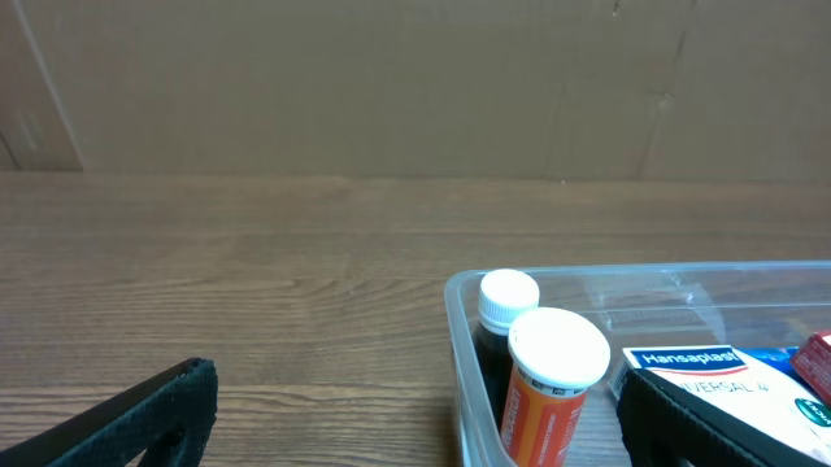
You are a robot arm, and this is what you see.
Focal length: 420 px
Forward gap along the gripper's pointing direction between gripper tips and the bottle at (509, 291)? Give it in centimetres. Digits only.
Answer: 10.3
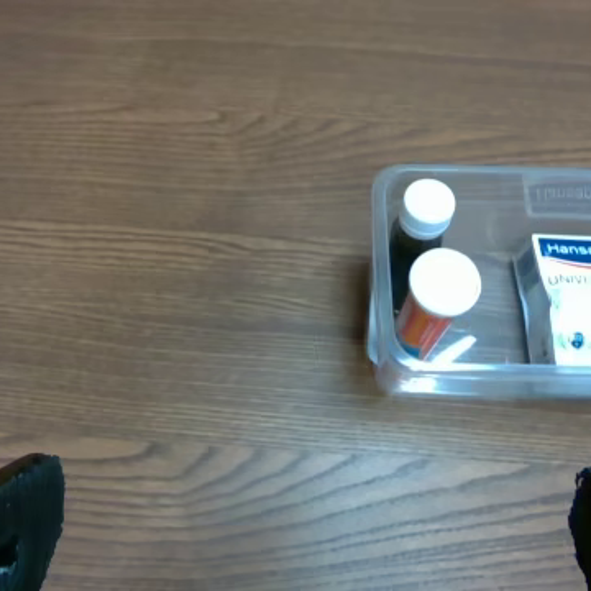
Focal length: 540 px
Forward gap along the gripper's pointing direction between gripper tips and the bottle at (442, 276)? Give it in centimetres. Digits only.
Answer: 16.2
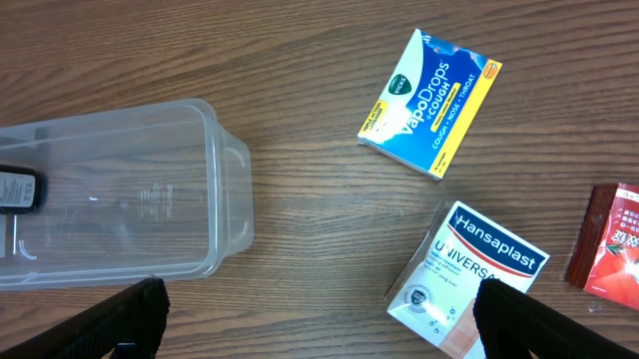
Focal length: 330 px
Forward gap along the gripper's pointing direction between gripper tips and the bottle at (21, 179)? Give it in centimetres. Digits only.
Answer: 24.6
